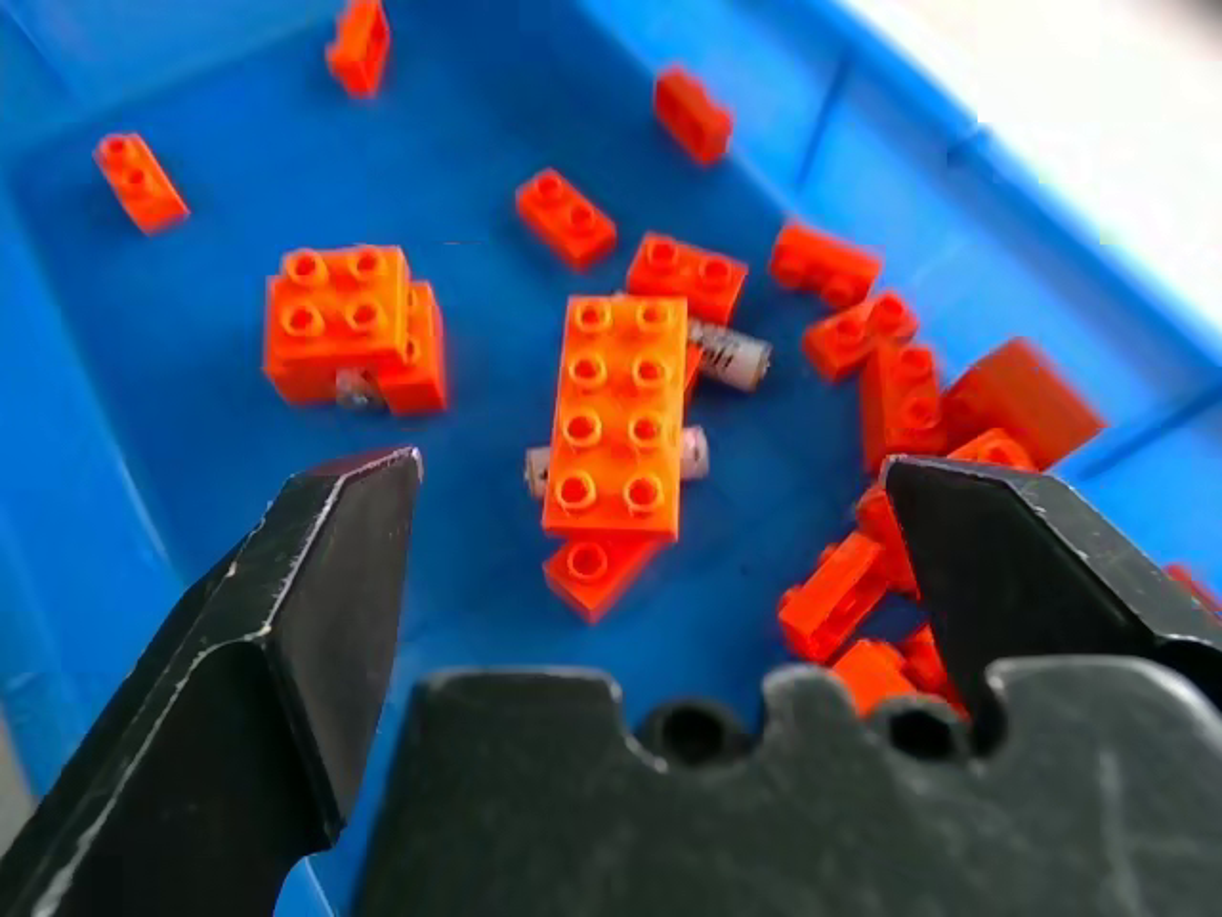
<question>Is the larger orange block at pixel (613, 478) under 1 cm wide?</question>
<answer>no</answer>
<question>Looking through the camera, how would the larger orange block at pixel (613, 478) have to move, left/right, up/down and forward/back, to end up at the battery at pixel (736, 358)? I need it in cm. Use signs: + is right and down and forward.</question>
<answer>[3.4, -3.2, 3.4]</answer>
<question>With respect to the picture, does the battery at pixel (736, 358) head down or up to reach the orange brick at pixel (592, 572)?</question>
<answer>down</answer>
